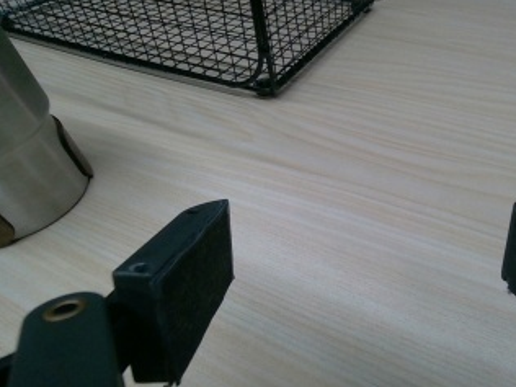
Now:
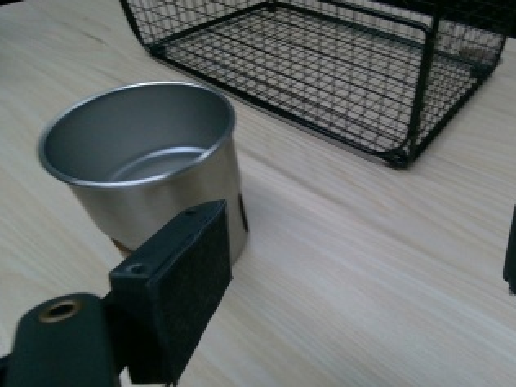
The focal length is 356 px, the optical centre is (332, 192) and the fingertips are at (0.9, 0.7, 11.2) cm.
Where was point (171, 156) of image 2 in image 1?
out of view
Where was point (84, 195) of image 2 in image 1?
out of view
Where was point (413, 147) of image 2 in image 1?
[275, 74]
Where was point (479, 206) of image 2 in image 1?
[351, 119]
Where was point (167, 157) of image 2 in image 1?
out of view
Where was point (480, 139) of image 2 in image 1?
[356, 62]
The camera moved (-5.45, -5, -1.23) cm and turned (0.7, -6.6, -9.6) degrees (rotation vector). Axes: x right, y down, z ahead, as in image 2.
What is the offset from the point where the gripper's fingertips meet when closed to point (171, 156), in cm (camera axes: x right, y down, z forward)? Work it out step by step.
In image 1: out of view, so can't triangulate
Depth ≈ 20.8 cm
Right of the camera = (x - centre x) * depth / focal length = (171 - 332) * 20.8 / 356 = -9.4 cm
Down from the camera = (y - centre y) * depth / focal length = (156 - 192) * 20.8 / 356 = -2.1 cm
Offset = (right, down, depth) - fingertips = (-9.4, -2.1, 20.8) - (0.9, 0.7, 11.2) = (-10.3, -2.8, 9.6) cm
Between the fingers? no
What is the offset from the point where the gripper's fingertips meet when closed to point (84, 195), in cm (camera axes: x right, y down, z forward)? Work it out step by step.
In image 1: out of view, so can't triangulate
Depth ≈ 13.4 cm
Right of the camera = (x - centre x) * depth / focal length = (84 - 332) * 13.4 / 356 = -9.3 cm
Down from the camera = (y - centre y) * depth / focal length = (195 - 192) * 13.4 / 356 = 0.1 cm
Offset = (right, down, depth) - fingertips = (-9.3, 0.1, 13.4) - (0.9, 0.7, 11.2) = (-10.2, -0.6, 2.2) cm
Between the fingers? no
